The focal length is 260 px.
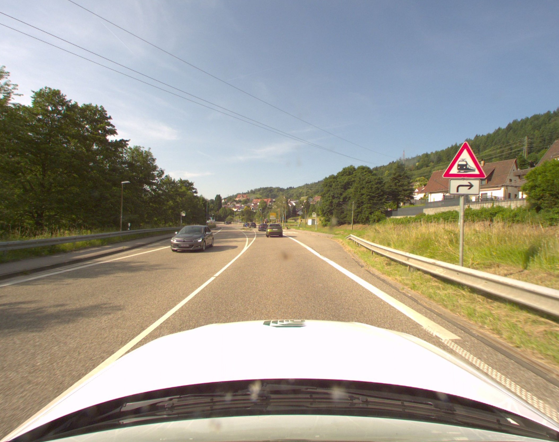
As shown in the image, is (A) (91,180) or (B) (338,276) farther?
(A) (91,180)

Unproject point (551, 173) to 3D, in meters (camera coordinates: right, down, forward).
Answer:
(27.54, -4.76, 25.78)

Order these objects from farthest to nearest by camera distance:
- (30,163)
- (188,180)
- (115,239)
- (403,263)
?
(188,180) → (30,163) → (115,239) → (403,263)

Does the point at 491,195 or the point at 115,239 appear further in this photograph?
the point at 491,195

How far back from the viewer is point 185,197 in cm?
5314

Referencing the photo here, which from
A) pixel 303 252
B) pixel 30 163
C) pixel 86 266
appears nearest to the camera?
pixel 86 266

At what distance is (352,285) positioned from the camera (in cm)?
636

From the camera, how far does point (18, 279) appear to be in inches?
284

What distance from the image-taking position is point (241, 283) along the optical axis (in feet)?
21.8

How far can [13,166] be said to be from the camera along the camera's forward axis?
20088 millimetres

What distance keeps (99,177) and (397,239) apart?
25104 millimetres

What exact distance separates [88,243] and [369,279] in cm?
1514

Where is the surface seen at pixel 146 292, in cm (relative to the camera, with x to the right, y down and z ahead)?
(-305, 161, 591)

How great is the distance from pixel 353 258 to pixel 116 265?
30.5 ft

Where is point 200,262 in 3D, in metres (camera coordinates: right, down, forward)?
(-3.17, 1.64, 10.29)

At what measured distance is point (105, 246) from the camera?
15582 mm

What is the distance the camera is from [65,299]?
5227 mm

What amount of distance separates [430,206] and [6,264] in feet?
180

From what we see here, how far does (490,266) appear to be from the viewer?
6.51m

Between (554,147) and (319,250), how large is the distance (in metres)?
51.7

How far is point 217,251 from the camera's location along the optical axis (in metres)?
14.4

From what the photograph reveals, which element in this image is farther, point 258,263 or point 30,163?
point 30,163

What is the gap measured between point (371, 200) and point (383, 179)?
6.12m
